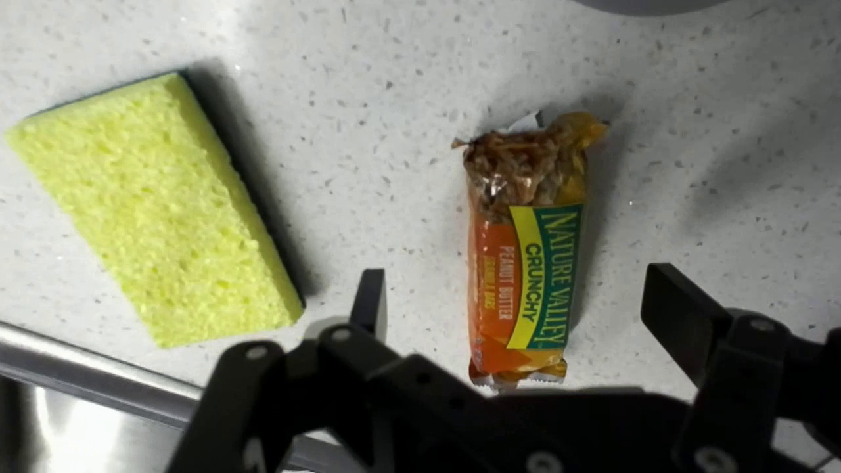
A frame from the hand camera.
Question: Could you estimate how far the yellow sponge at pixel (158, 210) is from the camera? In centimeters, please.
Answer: 18.3 cm.

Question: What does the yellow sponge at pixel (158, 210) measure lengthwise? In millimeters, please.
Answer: 107 mm.

